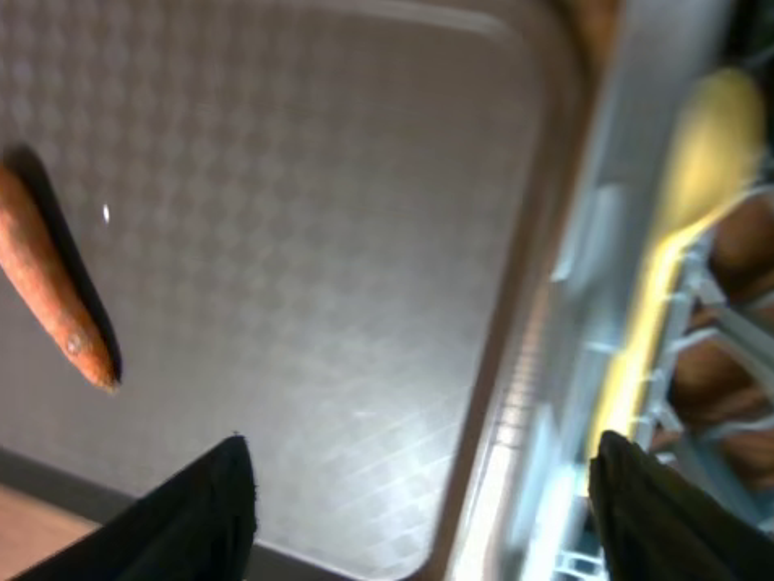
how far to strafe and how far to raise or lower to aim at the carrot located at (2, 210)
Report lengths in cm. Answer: left: 19.9 cm and up: 0.0 cm
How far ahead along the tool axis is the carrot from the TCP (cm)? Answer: 17.0 cm
